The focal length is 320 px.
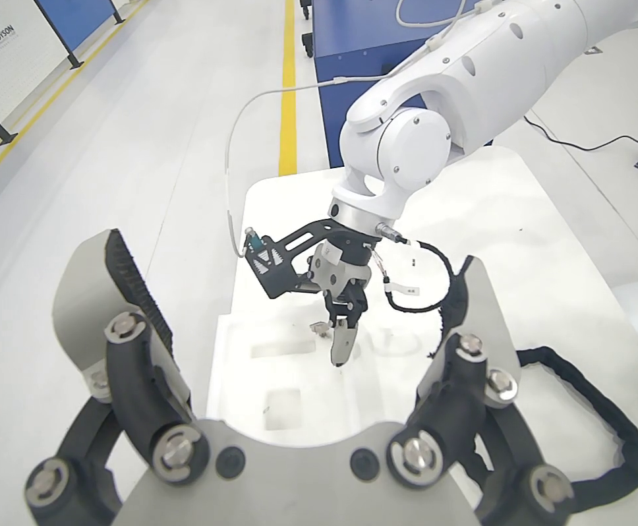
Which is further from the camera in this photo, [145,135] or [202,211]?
[145,135]

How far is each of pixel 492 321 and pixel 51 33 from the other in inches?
183.09

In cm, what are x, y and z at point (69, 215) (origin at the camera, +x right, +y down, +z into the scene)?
(-146.2, -27.5, 171.5)

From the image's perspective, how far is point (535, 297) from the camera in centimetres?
49.1

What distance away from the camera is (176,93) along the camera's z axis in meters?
2.370

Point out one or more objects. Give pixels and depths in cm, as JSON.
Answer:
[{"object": "key", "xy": [318, 328], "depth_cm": 47.4}, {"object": "tray", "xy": [239, 342], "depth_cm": 47.5}]

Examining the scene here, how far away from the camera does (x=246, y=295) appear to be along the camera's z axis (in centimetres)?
56.2

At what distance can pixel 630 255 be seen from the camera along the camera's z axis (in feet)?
3.799

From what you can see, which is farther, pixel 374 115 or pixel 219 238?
pixel 219 238

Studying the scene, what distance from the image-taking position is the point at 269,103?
207.4 cm

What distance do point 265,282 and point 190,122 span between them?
2.213 metres

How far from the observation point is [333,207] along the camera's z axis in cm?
34.2

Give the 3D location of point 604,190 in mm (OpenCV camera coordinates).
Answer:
(1219, -308, 1330)

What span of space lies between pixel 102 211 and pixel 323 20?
160.5cm

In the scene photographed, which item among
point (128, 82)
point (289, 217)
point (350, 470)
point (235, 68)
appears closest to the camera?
point (350, 470)

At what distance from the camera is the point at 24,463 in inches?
38.97

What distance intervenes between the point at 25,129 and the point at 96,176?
1.490m

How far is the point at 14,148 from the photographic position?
2325 millimetres
